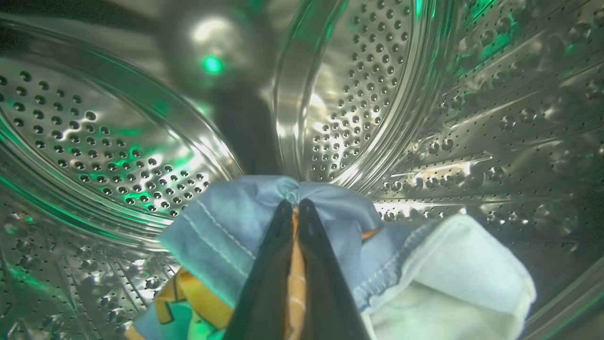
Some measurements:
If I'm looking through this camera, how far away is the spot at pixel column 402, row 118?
11 in
